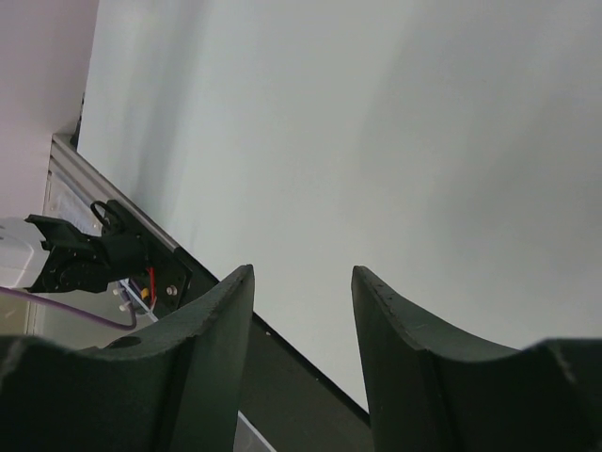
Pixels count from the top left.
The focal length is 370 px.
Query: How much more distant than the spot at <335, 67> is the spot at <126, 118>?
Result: Approximately 19.3 cm.
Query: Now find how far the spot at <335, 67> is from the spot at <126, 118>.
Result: Approximately 34.3 cm.
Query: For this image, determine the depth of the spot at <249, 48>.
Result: Approximately 38.2 cm.
